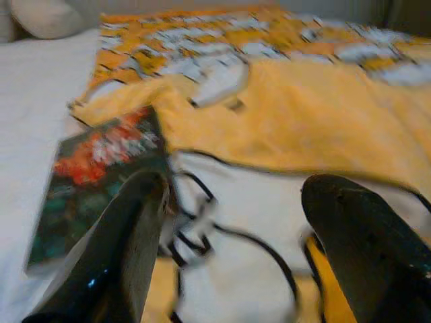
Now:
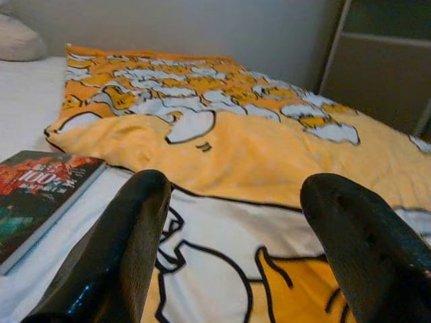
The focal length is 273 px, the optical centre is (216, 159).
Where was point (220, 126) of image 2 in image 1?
[255, 79]
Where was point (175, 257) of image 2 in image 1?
[202, 245]
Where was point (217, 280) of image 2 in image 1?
[253, 273]
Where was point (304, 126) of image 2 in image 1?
[366, 70]
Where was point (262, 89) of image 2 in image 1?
[313, 34]
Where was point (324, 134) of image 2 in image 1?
[396, 77]
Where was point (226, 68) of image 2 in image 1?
[269, 15]
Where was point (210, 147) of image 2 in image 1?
[243, 106]
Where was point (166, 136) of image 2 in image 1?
[191, 99]
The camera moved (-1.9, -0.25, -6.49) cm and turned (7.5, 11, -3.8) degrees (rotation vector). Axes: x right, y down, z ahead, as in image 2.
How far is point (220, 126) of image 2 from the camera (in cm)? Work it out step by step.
In image 1: (255, 79)
Lens distortion: small
Without the rotation = (255, 79) rotated by (-7.5, -11, 3.8) degrees = (206, 118)
Parallax in x = 206 − 220 = -14 px
Pixels from centre = 206 − 216 = -10 px
Depth = (focal length × move right − pixels from centre × move ahead) ÷ parallax = (273 × (-1.9) − (-10) × (-6.49)) ÷ (-14) = (-518.7 − 64.9) ÷ (-14) = -583.6 ÷ (-14) = 41.7 cm
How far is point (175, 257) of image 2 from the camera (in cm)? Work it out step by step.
In image 1: (202, 245)
Lens distortion: small
Without the rotation = (202, 245) rotated by (-7.5, -11, 3.8) degrees = (138, 287)
Parallax in x = 138 − 175 = -37 px
Pixels from centre = 138 − 216 = -78 px
Depth = (focal length × move right − pixels from centre × move ahead) ÷ parallax = (273 × (-1.9) − (-78) × (-6.49)) ÷ (-37) = (-518.7 − 506.22) ÷ (-37) = -1024.92 ÷ (-37) = 27.7 cm
